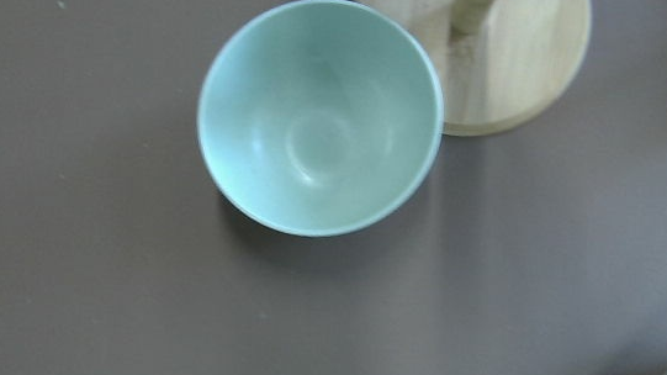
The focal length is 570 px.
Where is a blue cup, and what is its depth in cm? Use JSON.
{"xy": [321, 111], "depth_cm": 36.5}
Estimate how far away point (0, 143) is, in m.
0.385
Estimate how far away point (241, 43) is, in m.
0.332
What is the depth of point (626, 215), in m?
0.356
